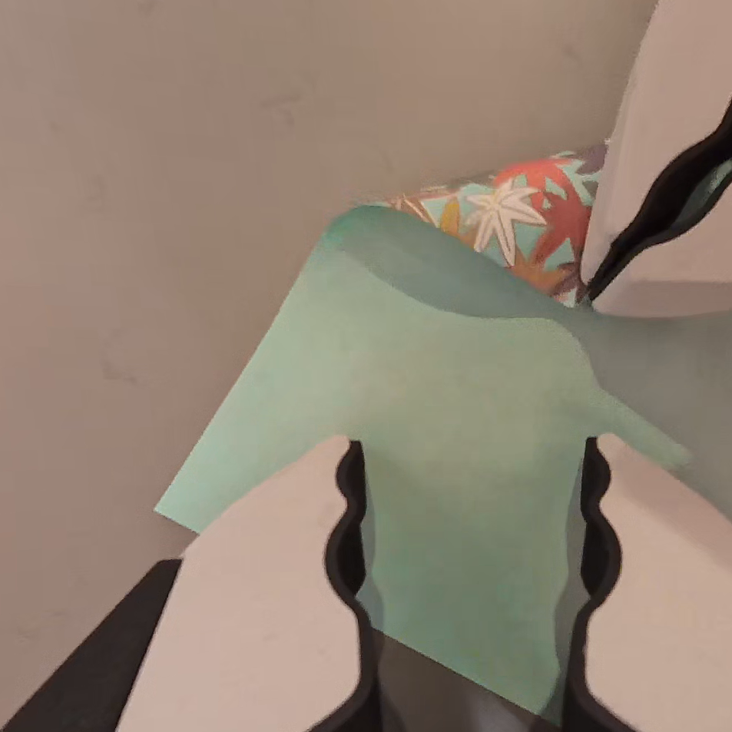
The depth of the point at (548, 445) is 14.3 cm.
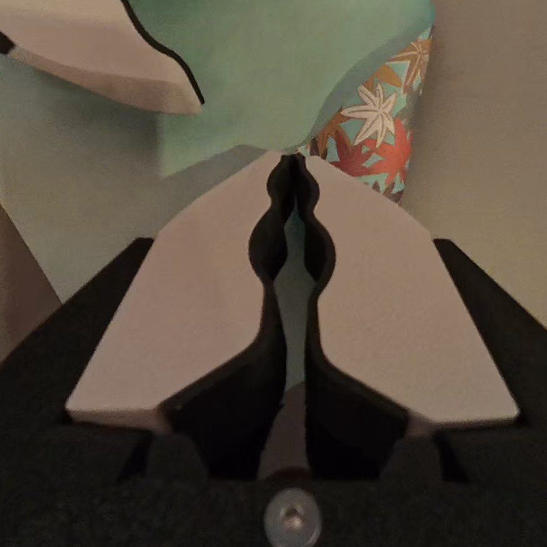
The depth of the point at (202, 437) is 7.3 cm.
